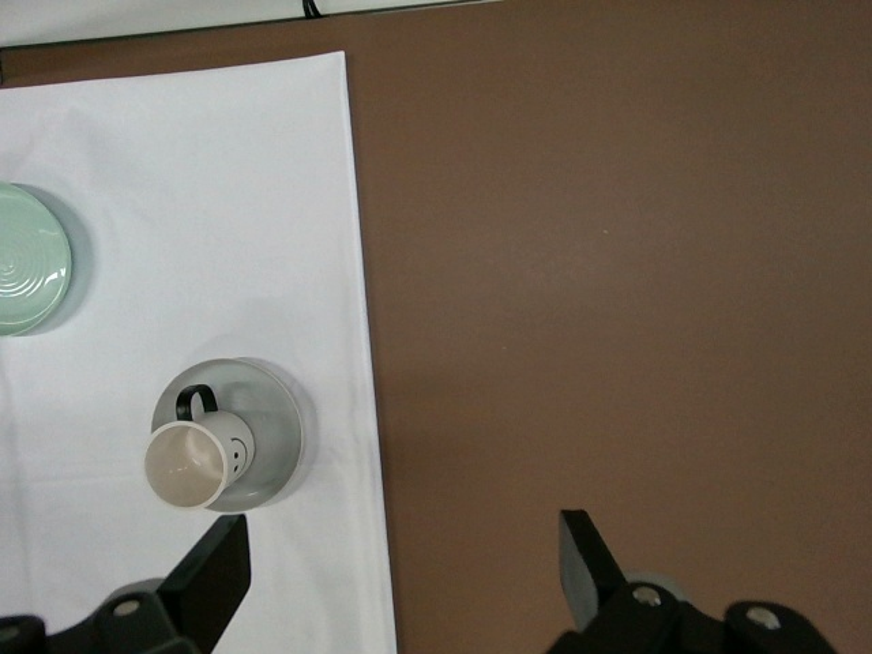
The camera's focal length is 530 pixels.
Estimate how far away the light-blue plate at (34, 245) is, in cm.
63.6
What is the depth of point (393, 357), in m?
0.625
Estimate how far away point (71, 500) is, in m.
0.658
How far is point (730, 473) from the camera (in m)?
0.601
